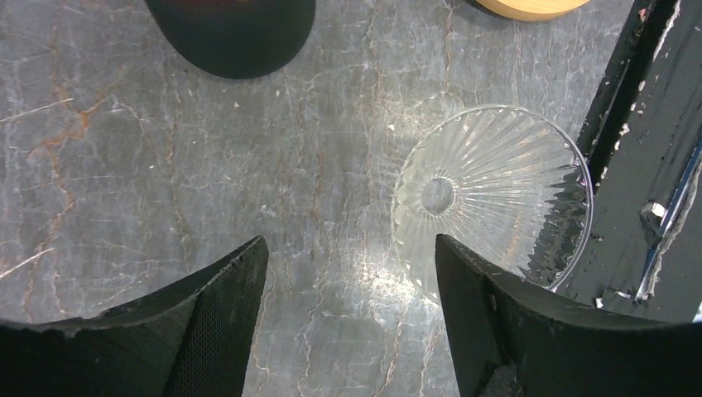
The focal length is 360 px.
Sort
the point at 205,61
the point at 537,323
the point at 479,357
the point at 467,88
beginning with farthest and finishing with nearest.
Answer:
the point at 467,88 > the point at 205,61 > the point at 479,357 > the point at 537,323

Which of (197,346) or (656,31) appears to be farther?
(656,31)

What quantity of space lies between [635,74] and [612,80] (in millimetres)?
17

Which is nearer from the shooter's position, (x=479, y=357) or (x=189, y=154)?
(x=479, y=357)

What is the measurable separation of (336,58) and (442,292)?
0.155 meters

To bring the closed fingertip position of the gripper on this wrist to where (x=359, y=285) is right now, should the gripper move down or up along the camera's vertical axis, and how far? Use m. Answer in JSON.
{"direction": "down", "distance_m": 0.039}

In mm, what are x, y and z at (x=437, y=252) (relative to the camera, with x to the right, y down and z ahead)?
(33, 22, 147)

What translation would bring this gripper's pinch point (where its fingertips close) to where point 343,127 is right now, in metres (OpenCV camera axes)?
(-0.007, -0.064, 0.076)

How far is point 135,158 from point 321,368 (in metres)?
0.178

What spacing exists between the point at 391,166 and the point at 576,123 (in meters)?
0.133

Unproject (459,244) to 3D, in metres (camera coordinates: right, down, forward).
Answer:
(0.037, 0.017, 0.131)

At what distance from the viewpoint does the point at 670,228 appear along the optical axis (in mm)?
256

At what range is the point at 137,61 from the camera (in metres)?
0.207

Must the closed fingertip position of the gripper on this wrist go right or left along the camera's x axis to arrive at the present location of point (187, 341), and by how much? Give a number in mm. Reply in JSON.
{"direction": "left", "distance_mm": 35}

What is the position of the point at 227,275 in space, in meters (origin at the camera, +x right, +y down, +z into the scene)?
(-0.036, 0.022, 0.100)

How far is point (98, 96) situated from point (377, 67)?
0.548 feet

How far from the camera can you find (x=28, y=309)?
0.701ft

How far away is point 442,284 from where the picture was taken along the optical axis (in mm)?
138

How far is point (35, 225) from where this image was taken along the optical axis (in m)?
0.209

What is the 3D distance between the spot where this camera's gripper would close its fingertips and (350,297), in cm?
9.9

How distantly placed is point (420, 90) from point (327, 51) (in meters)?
0.064

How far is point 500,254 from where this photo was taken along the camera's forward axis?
0.810 ft

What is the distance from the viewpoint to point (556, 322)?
0.210 feet

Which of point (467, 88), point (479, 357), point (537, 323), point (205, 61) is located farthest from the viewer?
point (467, 88)

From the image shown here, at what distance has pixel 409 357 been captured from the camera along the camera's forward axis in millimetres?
246

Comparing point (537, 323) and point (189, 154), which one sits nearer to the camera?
point (537, 323)

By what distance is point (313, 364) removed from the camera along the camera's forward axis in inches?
9.39
